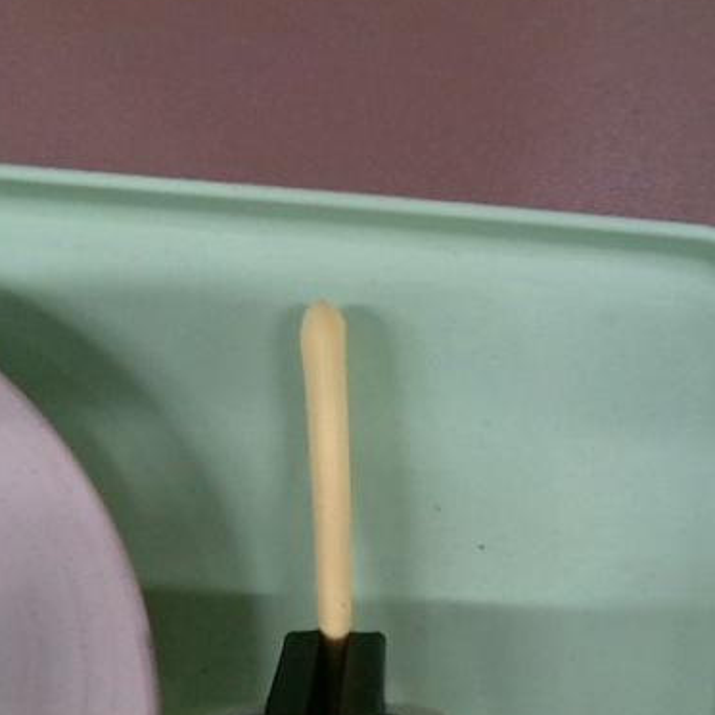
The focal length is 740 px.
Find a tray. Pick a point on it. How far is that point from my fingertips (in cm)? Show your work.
Where the fingertips would meet: at (335, 673), depth: about 16.4 cm
Tray: at (591, 399), depth: about 17.2 cm
Ahead = object depth - fingertip depth = 17.2 - 16.4 = 0.8 cm
Right of the fingertips: about 5.9 cm
Down from the fingertips: about -6.1 cm
Distance = sqrt(ahead^2 + right^2 + down^2) = sqrt(0.8^2 + 5.9^2 + (-6.1)^2) = 8.5 cm
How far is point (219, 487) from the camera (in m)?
0.177
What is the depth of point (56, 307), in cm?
17.4
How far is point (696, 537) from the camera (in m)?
0.175
